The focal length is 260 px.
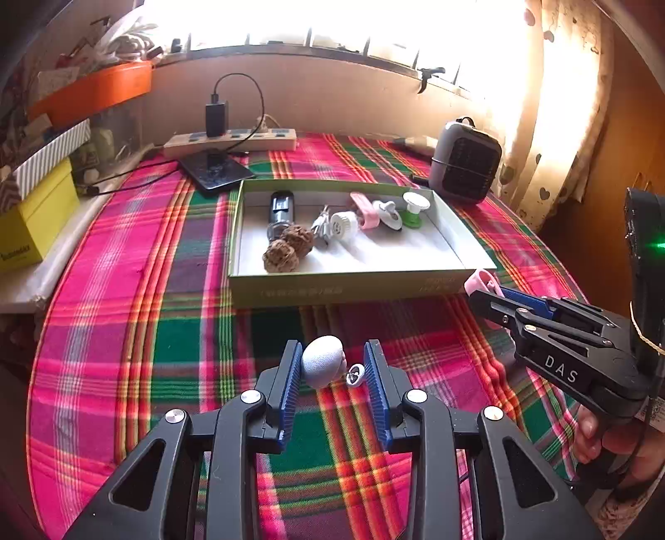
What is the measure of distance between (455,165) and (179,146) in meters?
0.476

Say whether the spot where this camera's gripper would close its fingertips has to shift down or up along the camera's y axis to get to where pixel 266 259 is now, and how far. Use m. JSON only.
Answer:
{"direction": "up", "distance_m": 0.052}

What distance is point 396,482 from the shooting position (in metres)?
0.117

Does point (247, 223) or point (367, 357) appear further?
point (247, 223)

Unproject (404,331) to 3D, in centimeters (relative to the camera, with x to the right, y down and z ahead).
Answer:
(5.7, 3.9, 19.7)

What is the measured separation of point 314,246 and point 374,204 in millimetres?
91

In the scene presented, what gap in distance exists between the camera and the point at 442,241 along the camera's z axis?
0.291 meters

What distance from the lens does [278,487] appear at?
10.8cm

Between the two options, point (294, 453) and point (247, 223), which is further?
point (247, 223)

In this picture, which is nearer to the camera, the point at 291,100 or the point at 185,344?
the point at 185,344

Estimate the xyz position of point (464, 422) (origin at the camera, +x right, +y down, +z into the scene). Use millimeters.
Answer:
(43, 46, 67)

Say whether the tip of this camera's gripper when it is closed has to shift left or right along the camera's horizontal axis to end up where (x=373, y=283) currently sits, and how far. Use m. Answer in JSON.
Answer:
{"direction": "right", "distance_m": 0.031}

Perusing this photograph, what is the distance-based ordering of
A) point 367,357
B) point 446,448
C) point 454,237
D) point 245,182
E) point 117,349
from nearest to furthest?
point 446,448
point 367,357
point 117,349
point 245,182
point 454,237

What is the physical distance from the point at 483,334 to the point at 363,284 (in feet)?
0.421

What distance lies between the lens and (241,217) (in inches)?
9.39

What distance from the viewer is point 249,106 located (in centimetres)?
46.9

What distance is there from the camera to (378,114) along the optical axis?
55.1 centimetres

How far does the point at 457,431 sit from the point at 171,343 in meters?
0.181

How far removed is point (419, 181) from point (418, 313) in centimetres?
29.8

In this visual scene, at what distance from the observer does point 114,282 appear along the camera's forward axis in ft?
0.576

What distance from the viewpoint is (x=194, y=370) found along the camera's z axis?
0.482ft

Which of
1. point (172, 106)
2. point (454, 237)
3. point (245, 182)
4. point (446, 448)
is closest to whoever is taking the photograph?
point (446, 448)

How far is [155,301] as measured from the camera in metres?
0.174

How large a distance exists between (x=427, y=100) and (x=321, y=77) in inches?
11.54

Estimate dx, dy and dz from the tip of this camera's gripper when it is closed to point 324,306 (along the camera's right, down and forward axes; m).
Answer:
(-0.006, -0.016, 0.069)

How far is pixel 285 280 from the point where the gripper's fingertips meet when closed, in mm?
62

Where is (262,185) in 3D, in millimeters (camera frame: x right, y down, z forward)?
(-77, -106, 260)
